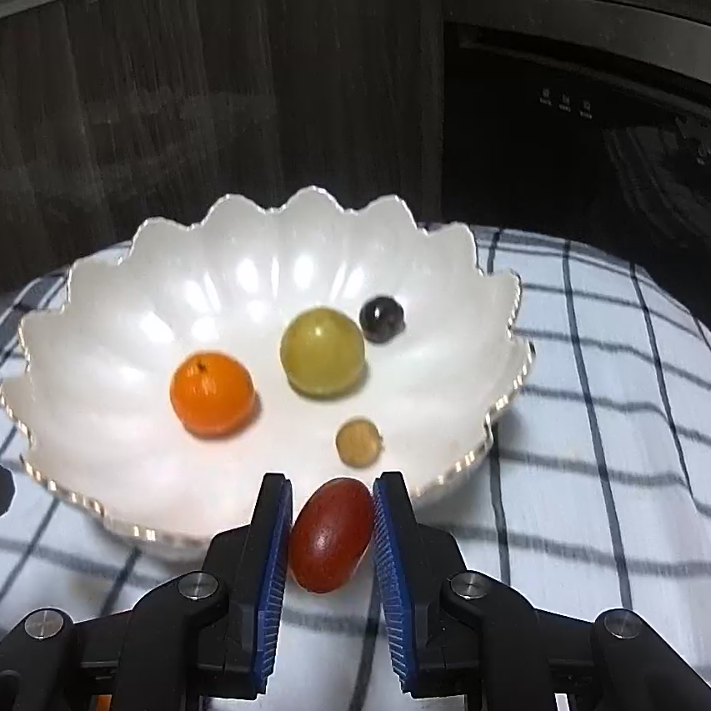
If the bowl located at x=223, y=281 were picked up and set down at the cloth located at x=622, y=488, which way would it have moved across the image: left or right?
right
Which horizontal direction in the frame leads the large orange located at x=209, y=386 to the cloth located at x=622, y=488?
right
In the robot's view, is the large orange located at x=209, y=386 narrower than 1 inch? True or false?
false
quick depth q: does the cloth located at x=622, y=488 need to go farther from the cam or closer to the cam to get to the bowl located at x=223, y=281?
farther
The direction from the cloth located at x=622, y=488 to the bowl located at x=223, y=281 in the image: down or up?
up
